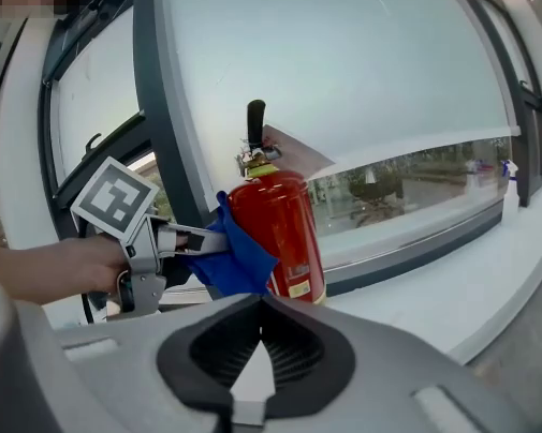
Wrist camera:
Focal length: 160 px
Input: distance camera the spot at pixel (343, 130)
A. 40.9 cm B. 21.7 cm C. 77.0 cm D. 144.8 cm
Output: A
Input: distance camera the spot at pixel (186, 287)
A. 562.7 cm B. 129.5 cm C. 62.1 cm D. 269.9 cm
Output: C
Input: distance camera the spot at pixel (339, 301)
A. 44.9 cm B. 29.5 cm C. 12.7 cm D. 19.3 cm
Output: A
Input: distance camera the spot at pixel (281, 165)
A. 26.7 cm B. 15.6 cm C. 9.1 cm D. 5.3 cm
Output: A
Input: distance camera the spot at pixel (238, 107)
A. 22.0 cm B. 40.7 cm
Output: B
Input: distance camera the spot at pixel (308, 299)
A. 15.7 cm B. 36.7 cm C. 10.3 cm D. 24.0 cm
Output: D
